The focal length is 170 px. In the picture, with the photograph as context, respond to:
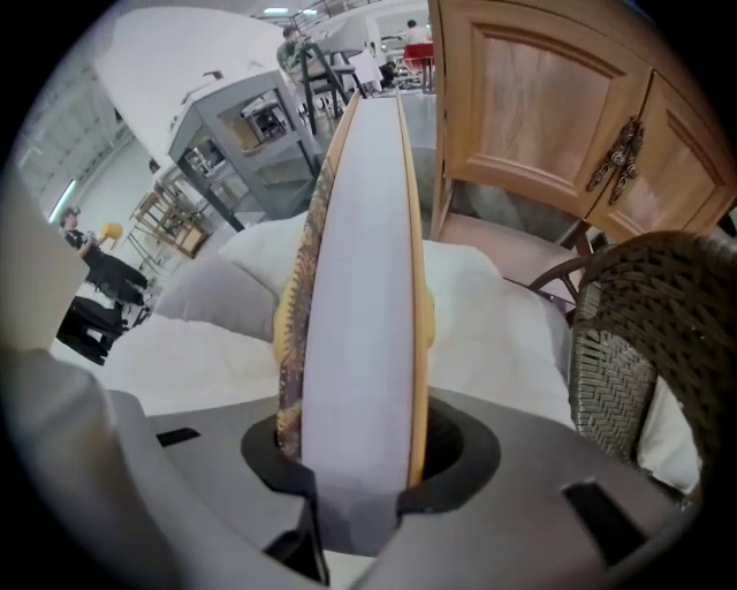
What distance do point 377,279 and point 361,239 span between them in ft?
0.077

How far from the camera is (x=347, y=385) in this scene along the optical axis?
6.9 cm

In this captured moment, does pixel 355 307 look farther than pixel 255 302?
No

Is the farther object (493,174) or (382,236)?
(493,174)

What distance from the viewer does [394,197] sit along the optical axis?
0.310 feet

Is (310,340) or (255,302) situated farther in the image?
(255,302)

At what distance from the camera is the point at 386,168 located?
0.100 meters

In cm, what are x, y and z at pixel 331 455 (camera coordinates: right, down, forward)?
(-1.8, 6.8, 6.2)

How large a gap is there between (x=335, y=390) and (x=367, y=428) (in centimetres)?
2.2

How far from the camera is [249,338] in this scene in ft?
1.173

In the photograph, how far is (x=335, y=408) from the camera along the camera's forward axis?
6.7 cm

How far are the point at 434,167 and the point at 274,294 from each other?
0.746 metres

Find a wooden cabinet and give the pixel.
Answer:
[554,104]

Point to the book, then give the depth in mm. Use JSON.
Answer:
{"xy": [362, 277], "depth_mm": 80}

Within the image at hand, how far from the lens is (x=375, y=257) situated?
3.28 inches

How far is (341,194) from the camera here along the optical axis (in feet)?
0.306

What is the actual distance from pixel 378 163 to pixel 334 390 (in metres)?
0.136

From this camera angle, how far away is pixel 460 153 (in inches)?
8.94

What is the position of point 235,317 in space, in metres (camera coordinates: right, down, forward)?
(-0.346, 0.037, 0.379)
